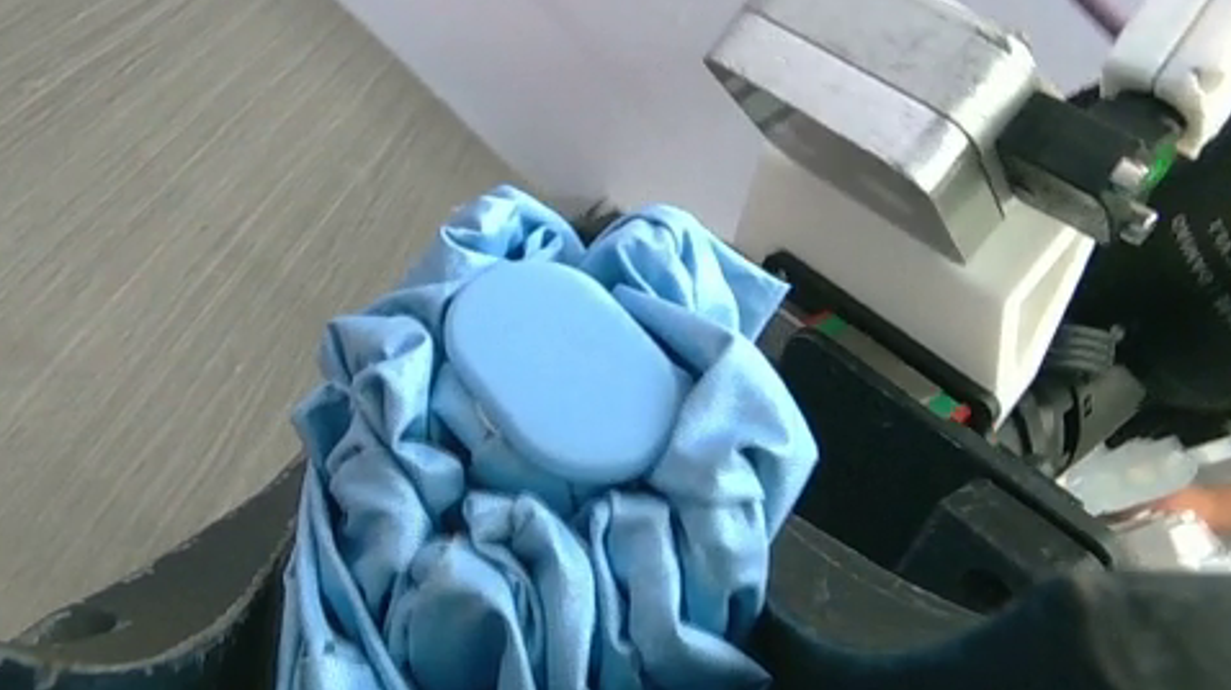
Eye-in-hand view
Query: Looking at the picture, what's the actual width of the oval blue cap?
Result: 2.4 centimeters.
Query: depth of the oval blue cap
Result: 9.0 centimeters.
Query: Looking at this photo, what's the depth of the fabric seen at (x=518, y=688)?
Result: 7.6 centimeters.
